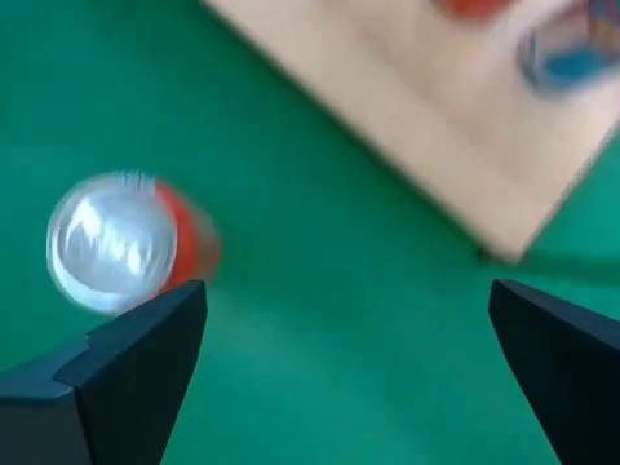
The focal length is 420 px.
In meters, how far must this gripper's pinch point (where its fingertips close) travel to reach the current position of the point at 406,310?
0.217

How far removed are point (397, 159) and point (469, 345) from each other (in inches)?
6.09

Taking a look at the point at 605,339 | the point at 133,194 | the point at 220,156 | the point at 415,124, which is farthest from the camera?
the point at 220,156

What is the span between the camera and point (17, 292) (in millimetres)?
294

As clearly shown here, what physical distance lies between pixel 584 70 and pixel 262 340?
27.0 cm

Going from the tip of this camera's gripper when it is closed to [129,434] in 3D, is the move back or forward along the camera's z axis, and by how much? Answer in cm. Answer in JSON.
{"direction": "back", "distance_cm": 3.8}

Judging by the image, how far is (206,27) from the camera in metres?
0.313

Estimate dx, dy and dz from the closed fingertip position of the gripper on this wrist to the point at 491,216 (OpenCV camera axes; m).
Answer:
(0.108, -0.029, 0.166)

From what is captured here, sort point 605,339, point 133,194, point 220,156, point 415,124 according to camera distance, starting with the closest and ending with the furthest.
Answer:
point 605,339 < point 133,194 < point 415,124 < point 220,156

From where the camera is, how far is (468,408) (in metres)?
0.313

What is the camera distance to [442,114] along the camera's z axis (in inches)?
10.85

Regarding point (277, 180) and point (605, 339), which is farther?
point (277, 180)

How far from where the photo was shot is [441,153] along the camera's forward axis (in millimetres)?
275

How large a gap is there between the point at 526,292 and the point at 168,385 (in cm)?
8.2

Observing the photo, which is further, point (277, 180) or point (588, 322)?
point (277, 180)

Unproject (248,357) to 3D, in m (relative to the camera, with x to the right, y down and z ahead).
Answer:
(-0.044, 0.090, 0.304)

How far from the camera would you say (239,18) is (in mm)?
267

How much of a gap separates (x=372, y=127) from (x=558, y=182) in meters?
0.133

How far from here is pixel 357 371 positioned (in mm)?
309

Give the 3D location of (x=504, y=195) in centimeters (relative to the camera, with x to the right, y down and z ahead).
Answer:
(13.0, -2.5, 27.6)

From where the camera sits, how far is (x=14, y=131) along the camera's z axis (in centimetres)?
29.9

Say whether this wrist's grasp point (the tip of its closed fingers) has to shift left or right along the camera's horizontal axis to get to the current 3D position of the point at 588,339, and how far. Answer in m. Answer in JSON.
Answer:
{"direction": "right", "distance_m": 0.039}

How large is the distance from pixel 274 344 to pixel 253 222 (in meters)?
0.090

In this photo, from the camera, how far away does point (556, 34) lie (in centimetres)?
24.4

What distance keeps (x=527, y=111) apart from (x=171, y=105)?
9.92 inches

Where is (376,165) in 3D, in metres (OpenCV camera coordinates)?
(0.051, -0.051, 0.317)
